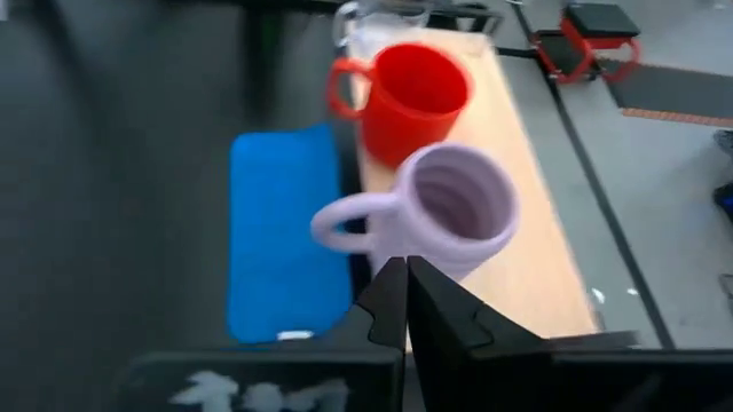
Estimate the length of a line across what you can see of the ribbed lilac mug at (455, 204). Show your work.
True size ≈ 12.6 cm
Edges: (369, 257), (506, 174)
Size in pixels = √((506 - 369)² + (257 - 174)²) = 160 px
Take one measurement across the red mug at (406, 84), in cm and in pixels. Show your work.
True size ≈ 9.4 cm
Edges: (362, 123), (443, 54)
Size in pixels = √((443 - 362)² + (123 - 54)²) = 106 px
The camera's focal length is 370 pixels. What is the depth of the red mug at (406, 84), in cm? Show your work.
Distance from the camera = focal length × true size / size in pixels = 370 × 9.4 / 106 = 32.8 cm
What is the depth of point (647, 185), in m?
1.838
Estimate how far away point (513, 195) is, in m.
0.248
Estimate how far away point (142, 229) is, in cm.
44.0
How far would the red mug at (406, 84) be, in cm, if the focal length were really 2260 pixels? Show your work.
Distance from the camera = focal length × true size / size in pixels = 2260 × 9.4 / 106 = 200.4 cm
